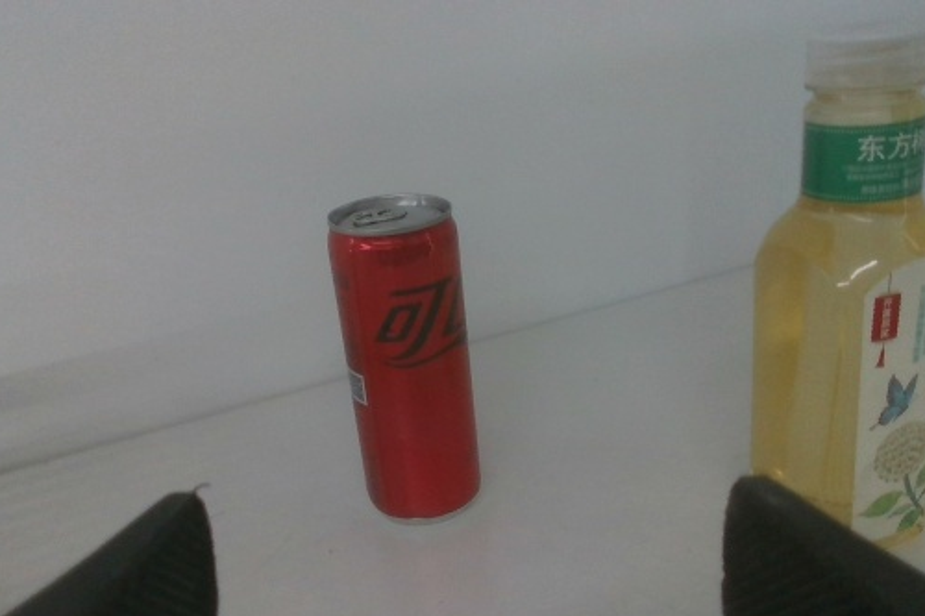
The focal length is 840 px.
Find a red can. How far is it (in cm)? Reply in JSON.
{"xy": [391, 239], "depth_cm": 34.0}
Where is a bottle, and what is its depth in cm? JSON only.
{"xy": [859, 261], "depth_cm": 30.2}
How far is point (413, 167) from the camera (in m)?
0.537
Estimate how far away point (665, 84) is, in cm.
57.8
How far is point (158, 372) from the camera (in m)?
0.528
